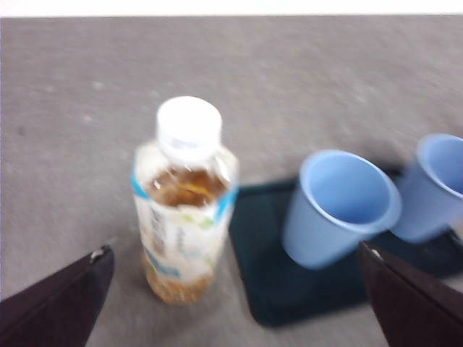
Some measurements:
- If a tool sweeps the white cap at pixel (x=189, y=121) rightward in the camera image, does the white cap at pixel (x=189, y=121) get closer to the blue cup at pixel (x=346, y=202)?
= yes
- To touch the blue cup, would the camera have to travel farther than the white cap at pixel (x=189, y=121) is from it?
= yes
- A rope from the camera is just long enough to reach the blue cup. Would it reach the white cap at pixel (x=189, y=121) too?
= yes
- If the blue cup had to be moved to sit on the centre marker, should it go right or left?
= left
